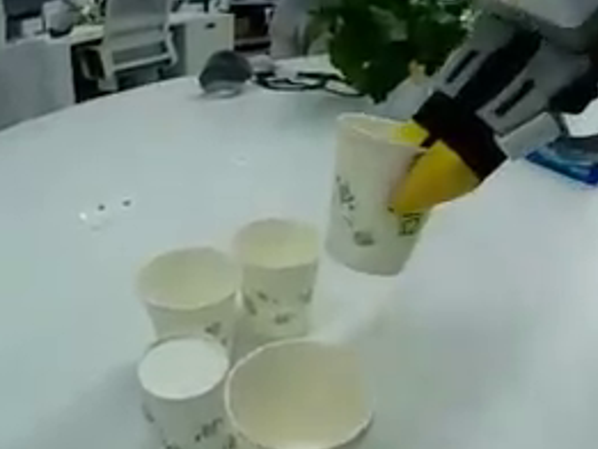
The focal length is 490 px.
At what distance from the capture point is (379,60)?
2.785 feet

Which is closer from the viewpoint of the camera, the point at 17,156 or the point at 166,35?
the point at 17,156

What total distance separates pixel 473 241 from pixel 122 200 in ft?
1.48

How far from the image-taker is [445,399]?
0.35 meters

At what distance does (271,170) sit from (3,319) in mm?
421

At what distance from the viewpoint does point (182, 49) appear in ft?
10.27

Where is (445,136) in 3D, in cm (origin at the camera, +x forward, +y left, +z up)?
(24.5, -7.5, 4.8)

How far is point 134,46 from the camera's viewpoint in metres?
2.87

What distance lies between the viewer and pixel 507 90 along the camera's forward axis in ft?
0.74

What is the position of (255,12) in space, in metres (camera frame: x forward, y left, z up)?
(5.304, 0.536, 2.503)

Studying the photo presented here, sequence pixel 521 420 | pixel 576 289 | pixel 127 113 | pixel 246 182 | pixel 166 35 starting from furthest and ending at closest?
pixel 166 35, pixel 127 113, pixel 246 182, pixel 576 289, pixel 521 420

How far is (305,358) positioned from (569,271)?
41.1 centimetres

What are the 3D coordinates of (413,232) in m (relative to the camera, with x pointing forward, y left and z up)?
(0.283, -0.067, -0.004)

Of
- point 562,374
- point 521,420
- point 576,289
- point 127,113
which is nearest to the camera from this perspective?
point 521,420

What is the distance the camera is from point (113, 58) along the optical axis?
2.81 metres

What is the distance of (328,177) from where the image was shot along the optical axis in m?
0.69

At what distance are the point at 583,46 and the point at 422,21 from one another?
662mm

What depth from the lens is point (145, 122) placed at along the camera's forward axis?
36.71 inches

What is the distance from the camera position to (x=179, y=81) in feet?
4.06

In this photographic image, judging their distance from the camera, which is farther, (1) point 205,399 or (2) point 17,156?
(2) point 17,156

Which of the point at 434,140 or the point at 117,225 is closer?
the point at 434,140

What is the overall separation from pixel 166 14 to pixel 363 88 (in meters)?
2.52

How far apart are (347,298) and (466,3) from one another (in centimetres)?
67.1
